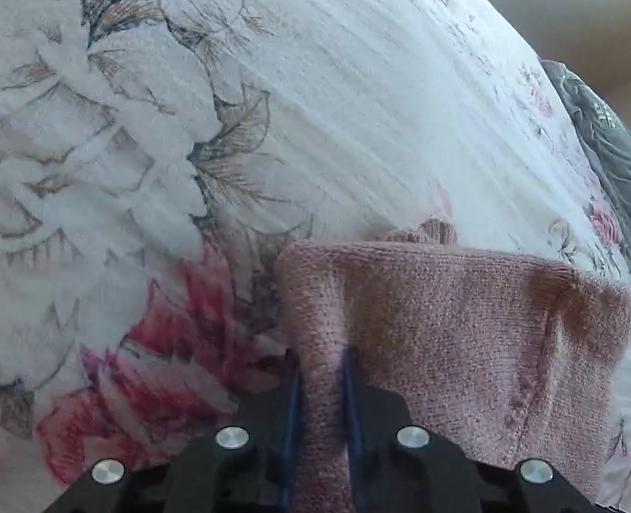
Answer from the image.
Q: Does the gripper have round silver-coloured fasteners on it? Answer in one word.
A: Yes
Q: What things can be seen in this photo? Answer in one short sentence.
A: There is a folded pink knitted cloth, a white fabric with a flower print, a grey-green fabric at the right edge and a black gripper.
Q: Guess how far the cream floral bedspread at 254,52 is from the lens. Answer in cm.
A: 16.5 cm
Q: How far are the spot at 134,406 and the cream floral bedspread at 254,52 from each other? Answer in cm.
A: 15.1 cm
Q: what depth is the spot at 128,204 at
Answer in cm.
A: 11.3 cm
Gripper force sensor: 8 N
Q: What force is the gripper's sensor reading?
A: 8 N
Q: Which of these two is further from the camera: the spot at 219,2, the spot at 427,72?
A: The spot at 427,72
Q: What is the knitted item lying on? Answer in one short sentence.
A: The pink knitted item is lying on a white floral bedspread.
